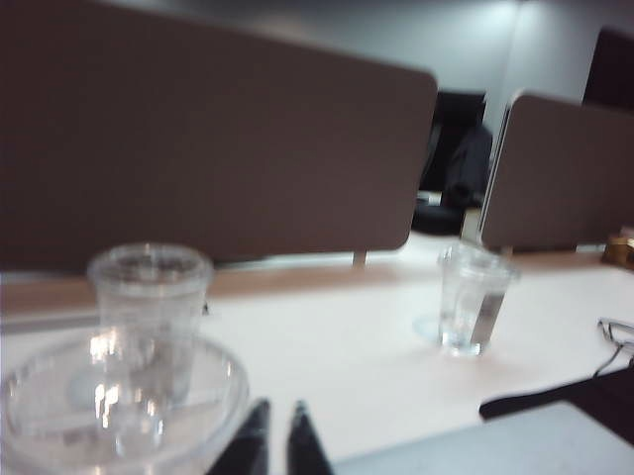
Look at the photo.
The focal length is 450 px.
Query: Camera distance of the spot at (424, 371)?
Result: Approximately 51.6 centimetres
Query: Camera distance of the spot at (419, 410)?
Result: Approximately 44.5 centimetres
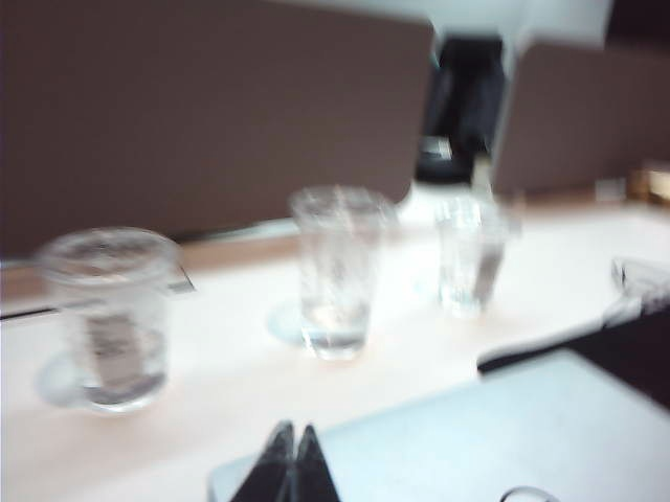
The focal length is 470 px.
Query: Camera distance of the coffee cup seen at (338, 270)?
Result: Approximately 42.8 centimetres
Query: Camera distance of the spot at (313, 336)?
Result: Approximately 47.8 centimetres
